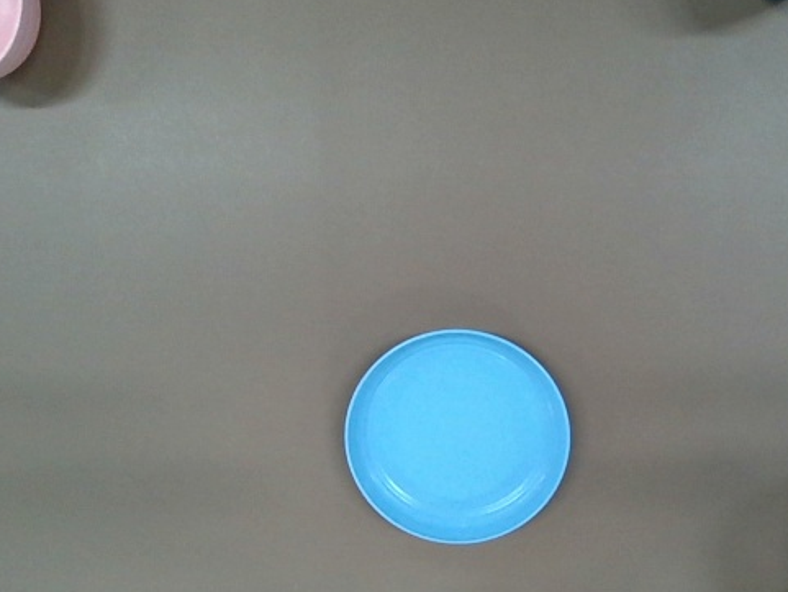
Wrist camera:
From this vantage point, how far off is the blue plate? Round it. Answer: Somewhere near 58cm.
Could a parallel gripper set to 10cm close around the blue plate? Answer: No.
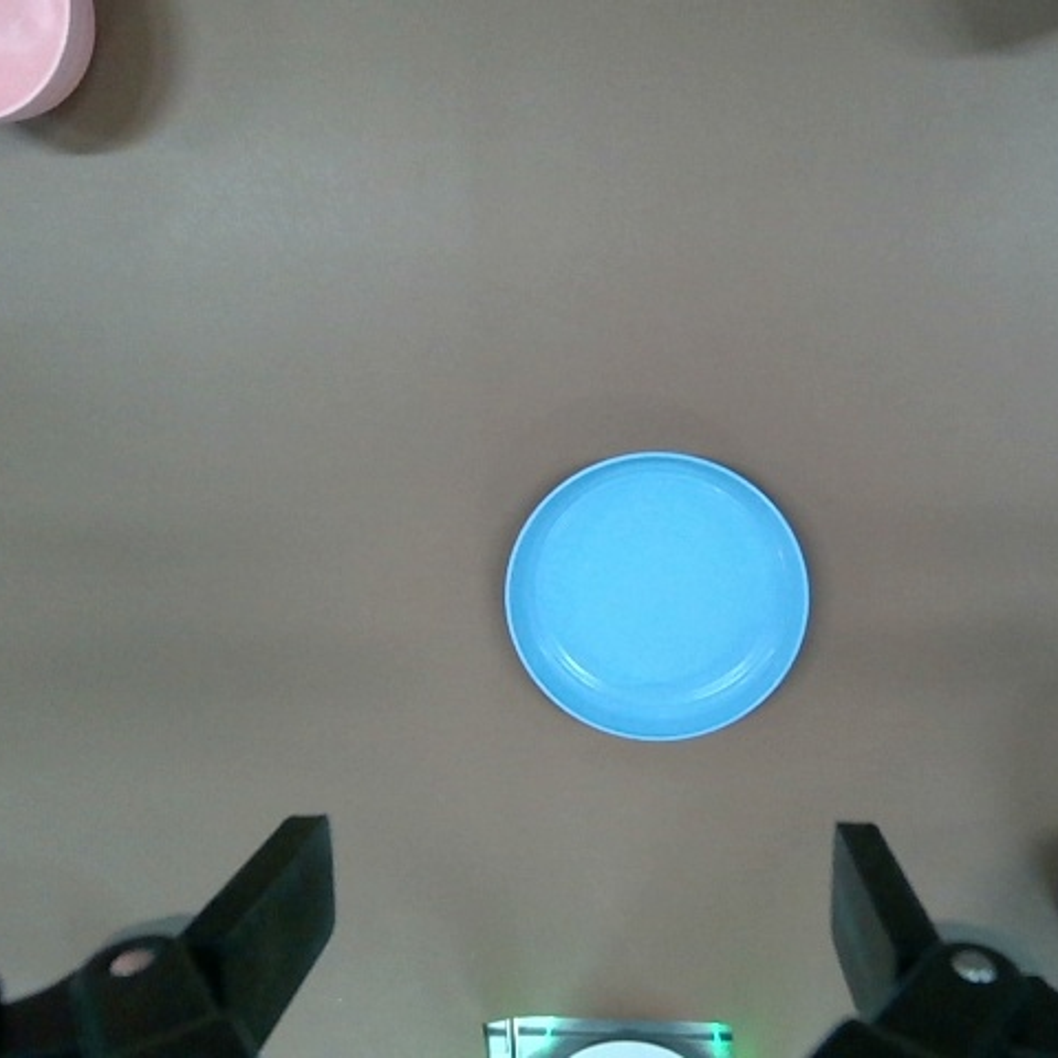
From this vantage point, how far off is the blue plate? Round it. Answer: Somewhere near 58cm.
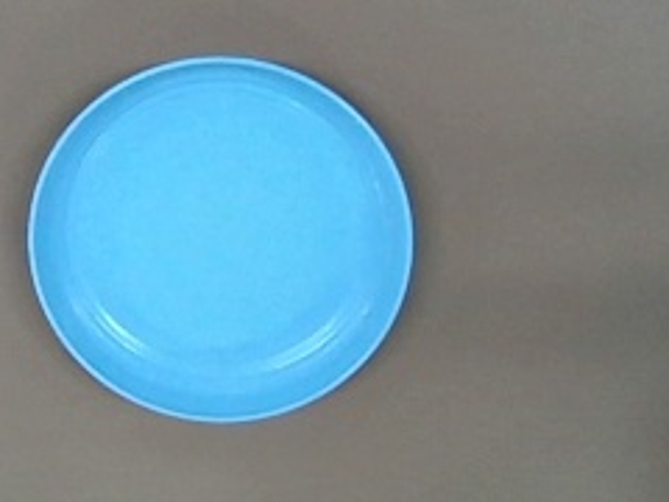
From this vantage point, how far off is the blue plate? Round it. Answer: Somewhere near 58cm.
